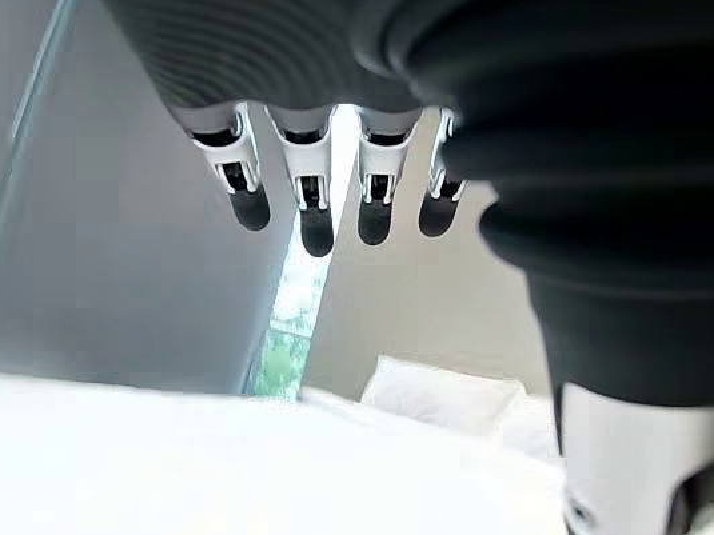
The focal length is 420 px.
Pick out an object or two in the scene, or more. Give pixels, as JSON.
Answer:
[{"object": "pillow", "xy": [439, 394]}]

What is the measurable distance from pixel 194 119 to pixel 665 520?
13.0 centimetres

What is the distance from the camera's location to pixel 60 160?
92.9 centimetres

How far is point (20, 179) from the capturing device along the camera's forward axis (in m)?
0.887

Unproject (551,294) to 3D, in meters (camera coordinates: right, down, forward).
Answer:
(0.032, 0.005, 0.070)

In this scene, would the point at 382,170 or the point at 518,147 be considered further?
the point at 382,170

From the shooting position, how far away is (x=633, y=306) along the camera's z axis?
6.3 cm

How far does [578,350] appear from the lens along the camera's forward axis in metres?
0.072

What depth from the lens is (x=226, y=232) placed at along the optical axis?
116.3cm

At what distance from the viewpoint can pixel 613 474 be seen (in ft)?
0.255

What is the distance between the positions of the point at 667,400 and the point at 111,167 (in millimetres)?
1143

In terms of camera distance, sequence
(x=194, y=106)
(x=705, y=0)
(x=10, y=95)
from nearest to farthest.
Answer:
(x=705, y=0) → (x=194, y=106) → (x=10, y=95)

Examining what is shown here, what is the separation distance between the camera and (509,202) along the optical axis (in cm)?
6.9

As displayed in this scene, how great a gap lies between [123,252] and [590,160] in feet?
3.691

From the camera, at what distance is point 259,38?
6.9cm

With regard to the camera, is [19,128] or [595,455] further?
[19,128]

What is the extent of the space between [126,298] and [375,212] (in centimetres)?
101.9

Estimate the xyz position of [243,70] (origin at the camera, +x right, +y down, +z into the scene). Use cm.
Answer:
(-2.0, -3.4, 7.6)
